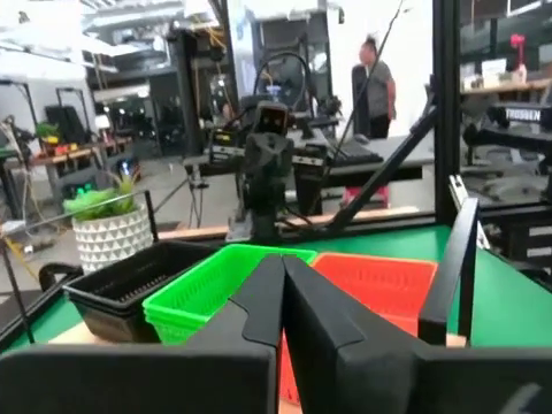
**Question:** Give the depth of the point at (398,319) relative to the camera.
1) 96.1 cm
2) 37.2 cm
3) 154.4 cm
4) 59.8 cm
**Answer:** 2

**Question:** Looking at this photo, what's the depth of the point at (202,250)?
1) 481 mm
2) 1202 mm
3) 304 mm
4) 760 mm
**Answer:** 1

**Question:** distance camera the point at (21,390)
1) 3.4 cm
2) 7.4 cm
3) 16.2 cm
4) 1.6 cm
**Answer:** 1

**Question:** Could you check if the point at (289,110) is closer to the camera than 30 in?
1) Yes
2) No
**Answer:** 1

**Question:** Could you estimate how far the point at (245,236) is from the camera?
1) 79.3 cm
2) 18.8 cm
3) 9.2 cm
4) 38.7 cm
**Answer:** 1

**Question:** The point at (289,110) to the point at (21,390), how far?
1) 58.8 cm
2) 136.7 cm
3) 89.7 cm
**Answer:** 1

